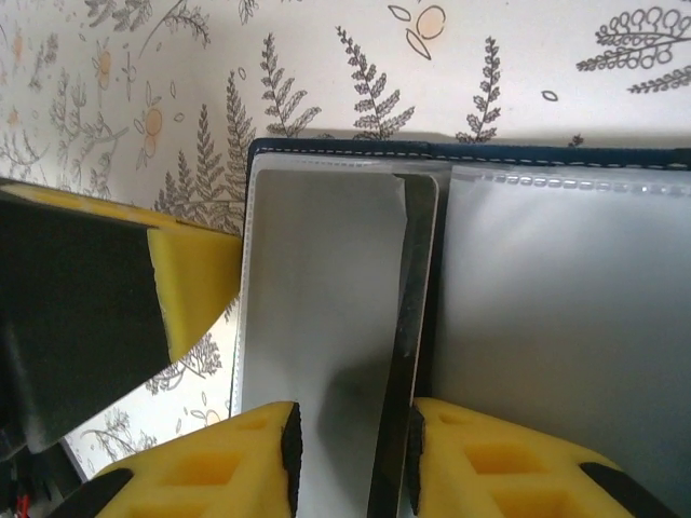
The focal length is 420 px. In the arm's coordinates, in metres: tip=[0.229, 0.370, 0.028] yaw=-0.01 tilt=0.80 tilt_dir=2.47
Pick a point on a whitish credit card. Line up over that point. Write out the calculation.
Whitish credit card: pixel (325, 313)
Spot straight below the gripper: (357, 417)
Offset right in the image ≈ -0.008 m
Offset up in the image ≈ 0.023 m
Image right, in the arm's axes = (cos(yaw), sin(yaw)) = (cos(-0.01), sin(-0.01)) = (1.000, -0.010)
Image up, in the arm's axes = (-sin(yaw), cos(yaw)) = (0.010, 1.000)
Move = offset right × image right + offset up × image up = -0.008 × (1.000, -0.010) + 0.023 × (0.010, 1.000) = (-0.008, 0.023) m
New position = tip + move = (0.229, 0.370) + (-0.008, 0.023) = (0.221, 0.393) m
Length of the move = √((-0.008)² + 0.023²) = 0.024 m
Lined up before moving (within 0.02 m)? 0.024 ≥ 0.02, so no
